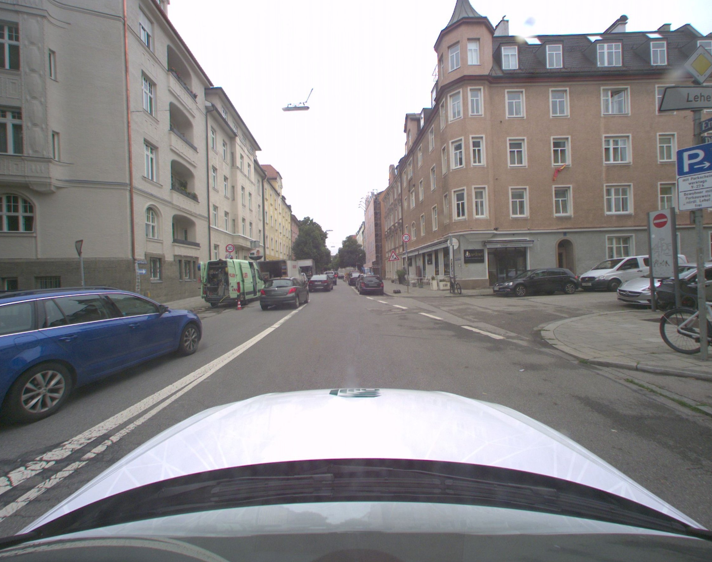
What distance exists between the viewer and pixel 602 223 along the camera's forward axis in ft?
69.1

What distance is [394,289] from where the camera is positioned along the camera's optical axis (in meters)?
25.3

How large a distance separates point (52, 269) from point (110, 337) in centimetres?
1570

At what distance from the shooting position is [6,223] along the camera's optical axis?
14.6 meters

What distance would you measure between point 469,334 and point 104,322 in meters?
7.11

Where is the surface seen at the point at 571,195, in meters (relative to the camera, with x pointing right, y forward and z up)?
(14.71, 21.05, 5.76)

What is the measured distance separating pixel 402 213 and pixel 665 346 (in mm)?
34419

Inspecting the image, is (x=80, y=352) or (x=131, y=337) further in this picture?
(x=131, y=337)

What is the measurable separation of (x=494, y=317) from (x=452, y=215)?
1267 centimetres

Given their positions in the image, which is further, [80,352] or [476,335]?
[476,335]

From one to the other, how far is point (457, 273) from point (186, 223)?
20.8 metres

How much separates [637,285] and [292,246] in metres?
69.1

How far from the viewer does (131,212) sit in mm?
16218

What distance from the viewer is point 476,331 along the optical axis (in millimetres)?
7810

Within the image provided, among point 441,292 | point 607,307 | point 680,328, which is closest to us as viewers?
point 680,328

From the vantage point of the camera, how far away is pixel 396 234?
43.4m

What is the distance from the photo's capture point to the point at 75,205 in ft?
49.9

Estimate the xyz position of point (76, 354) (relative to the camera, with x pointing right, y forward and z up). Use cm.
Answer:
(-351, 380, -91)

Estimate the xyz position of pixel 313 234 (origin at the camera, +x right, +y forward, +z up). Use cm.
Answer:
(-955, 6749, 1024)

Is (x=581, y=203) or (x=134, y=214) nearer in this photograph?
(x=134, y=214)

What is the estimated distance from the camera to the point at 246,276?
1691cm

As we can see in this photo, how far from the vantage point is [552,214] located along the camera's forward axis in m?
20.9

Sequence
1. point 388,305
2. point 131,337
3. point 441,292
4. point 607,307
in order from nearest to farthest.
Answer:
point 131,337
point 607,307
point 388,305
point 441,292
